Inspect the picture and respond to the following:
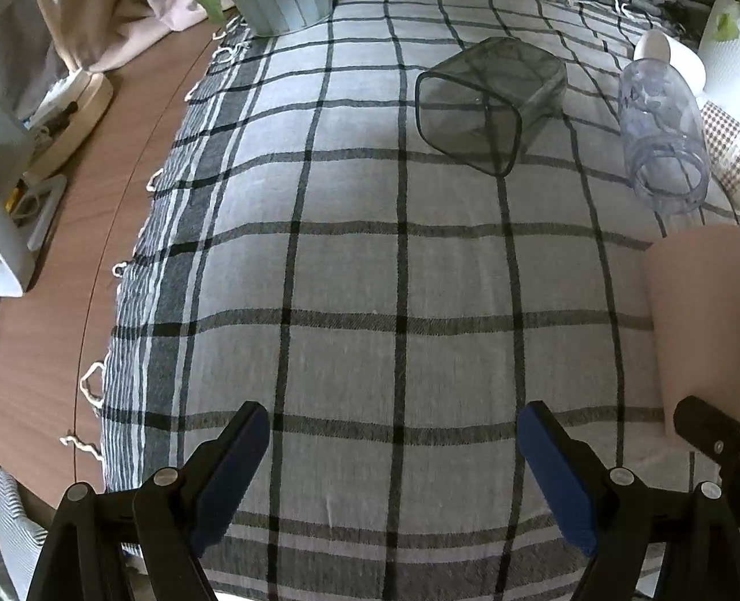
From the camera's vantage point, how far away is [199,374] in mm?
174

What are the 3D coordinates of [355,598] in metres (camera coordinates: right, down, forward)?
(-0.011, 0.147, 0.128)

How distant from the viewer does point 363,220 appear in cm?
19.3

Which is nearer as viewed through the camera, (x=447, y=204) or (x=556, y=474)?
(x=556, y=474)

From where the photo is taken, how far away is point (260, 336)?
177 mm

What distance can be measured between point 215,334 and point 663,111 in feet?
0.989

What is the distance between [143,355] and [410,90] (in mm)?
257

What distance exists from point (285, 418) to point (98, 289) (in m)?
0.182

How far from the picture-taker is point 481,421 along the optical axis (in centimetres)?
15.2

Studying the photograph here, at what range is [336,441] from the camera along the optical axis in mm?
156

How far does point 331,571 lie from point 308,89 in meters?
0.317

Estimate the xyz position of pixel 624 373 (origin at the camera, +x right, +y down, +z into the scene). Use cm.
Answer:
(13.5, 3.8, 15.0)

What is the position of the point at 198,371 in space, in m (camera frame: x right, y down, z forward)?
(-0.094, 0.038, 0.174)

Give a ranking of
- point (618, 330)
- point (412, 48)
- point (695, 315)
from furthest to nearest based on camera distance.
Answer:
point (412, 48) > point (618, 330) > point (695, 315)

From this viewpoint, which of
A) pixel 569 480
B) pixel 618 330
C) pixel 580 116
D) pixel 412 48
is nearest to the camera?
pixel 569 480

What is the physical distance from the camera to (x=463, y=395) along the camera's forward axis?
157mm

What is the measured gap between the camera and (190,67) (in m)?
0.296

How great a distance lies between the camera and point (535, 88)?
0.152m

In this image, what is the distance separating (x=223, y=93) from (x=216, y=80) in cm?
3.9

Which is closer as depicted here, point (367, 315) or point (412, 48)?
point (367, 315)

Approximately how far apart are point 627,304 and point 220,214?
0.252 m

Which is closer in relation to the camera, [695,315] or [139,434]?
[695,315]

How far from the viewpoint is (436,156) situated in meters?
0.203
